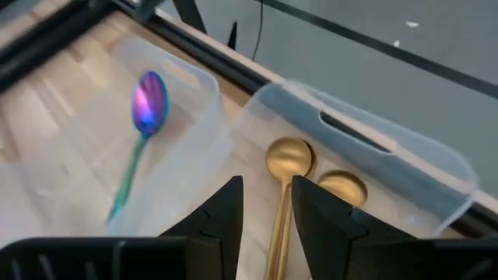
### Sideways and up-down adjustment to point the claw at the iridescent spoon near <148, 101> in metres? Count right and down as positive.
[-0.108, -0.006]

### How far past the fingertips, in the pointing direction, is the iridescent spoon near <148, 101> in metres?
0.150

